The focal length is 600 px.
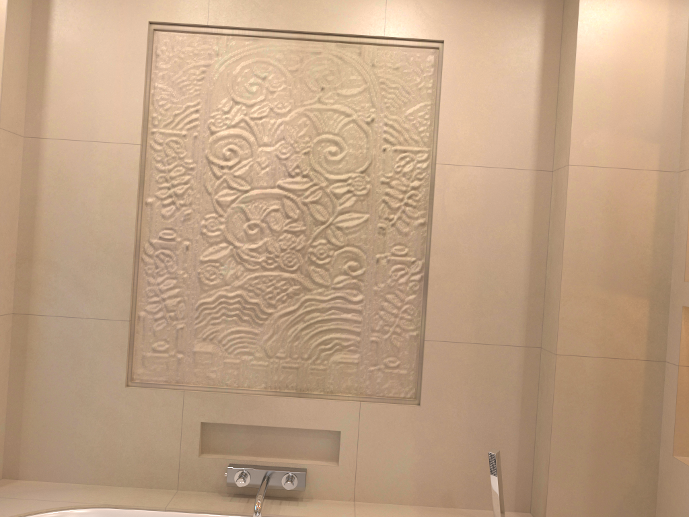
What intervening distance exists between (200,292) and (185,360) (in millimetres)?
255

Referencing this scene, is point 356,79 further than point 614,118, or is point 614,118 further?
point 356,79

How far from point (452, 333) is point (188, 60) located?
1.38 metres

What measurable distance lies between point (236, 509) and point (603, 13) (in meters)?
2.08

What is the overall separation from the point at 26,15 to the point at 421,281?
5.59 feet

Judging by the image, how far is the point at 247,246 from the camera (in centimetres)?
219

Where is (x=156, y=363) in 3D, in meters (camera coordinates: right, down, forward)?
(-0.69, 0.38, 2.19)

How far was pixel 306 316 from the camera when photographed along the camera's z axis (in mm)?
2190

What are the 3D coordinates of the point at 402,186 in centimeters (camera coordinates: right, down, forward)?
(21, -26, 219)

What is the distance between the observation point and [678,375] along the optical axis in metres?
1.93

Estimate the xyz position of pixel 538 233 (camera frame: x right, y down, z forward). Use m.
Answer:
(0.70, -0.09, 2.16)

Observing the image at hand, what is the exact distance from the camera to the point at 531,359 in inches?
85.0

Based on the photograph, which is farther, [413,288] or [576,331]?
[413,288]

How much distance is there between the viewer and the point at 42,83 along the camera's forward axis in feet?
7.08

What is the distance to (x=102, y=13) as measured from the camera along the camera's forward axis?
2155mm

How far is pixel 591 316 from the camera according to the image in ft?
6.59

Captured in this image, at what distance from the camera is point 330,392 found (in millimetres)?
2185

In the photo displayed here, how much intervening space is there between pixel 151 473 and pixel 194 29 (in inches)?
63.8

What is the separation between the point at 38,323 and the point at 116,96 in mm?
867

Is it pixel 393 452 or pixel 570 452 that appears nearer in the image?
pixel 570 452

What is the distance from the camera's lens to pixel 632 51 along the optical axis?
79.0 inches
